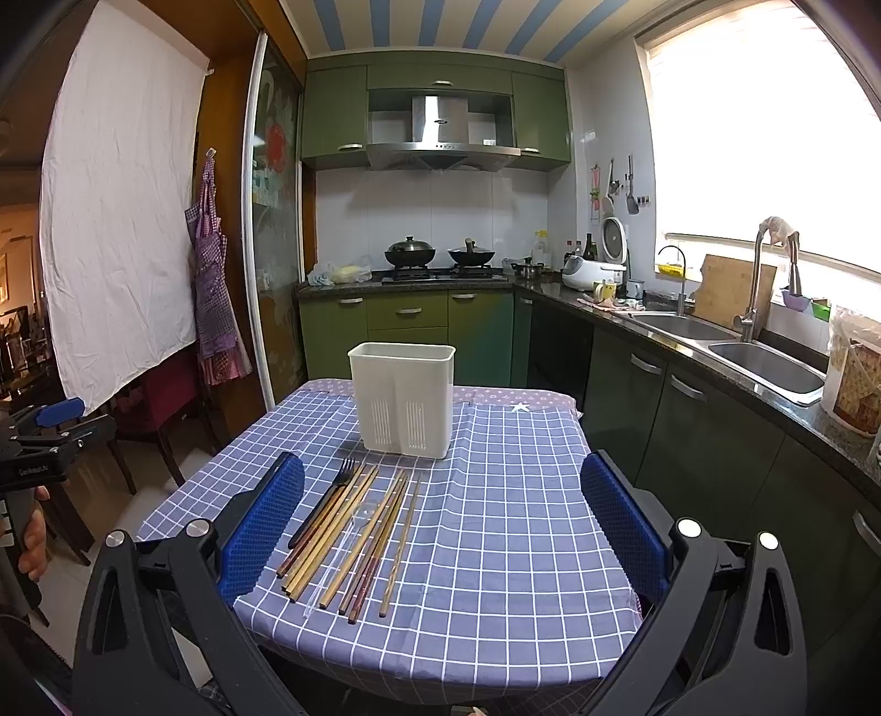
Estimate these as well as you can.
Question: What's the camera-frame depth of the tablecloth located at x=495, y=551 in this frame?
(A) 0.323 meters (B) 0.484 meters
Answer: A

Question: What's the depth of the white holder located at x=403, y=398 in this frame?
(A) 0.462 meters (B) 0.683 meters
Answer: A

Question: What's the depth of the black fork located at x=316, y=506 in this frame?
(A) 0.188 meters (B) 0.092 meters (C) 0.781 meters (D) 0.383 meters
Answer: D

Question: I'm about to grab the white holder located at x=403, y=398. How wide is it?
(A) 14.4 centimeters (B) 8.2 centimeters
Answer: A

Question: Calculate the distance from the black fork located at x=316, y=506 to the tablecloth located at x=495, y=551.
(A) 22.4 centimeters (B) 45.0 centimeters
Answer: A

